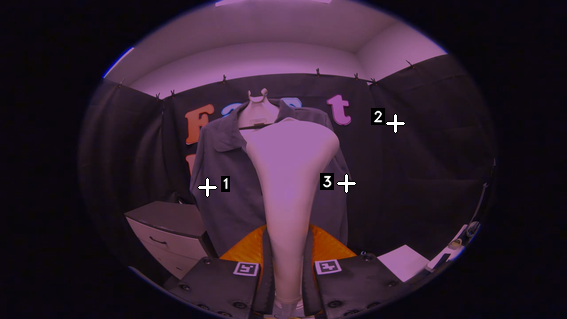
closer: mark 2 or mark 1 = Mark 1
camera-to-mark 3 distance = 35 centimetres
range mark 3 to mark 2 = 94 centimetres
